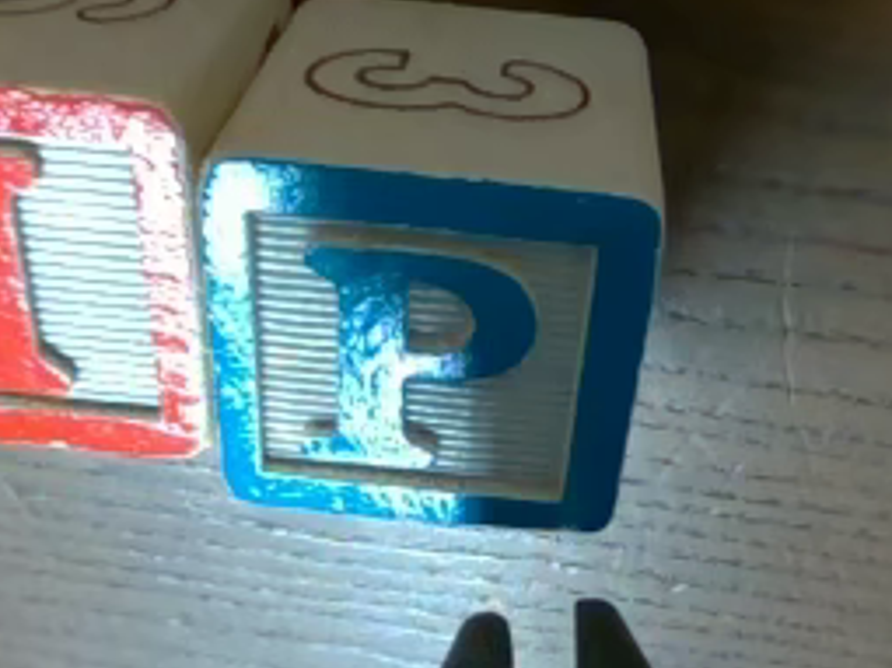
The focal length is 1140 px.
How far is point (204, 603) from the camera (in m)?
0.138
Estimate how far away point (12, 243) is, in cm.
7.5
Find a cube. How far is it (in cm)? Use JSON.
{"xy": [432, 183], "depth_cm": 7.1}
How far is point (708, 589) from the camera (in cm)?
13.2
